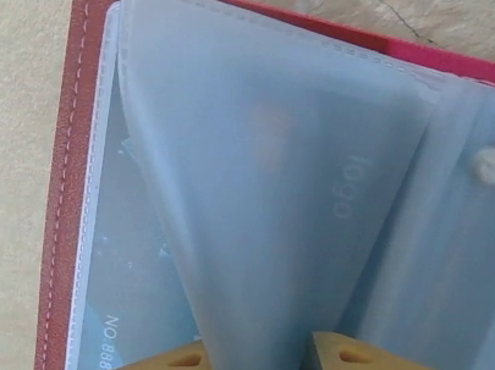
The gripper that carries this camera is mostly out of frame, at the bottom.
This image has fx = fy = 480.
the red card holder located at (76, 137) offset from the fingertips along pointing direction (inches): 1.0
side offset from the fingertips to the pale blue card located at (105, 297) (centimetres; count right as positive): -3.8
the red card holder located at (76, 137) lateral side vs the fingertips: left
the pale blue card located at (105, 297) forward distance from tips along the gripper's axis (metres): 0.016
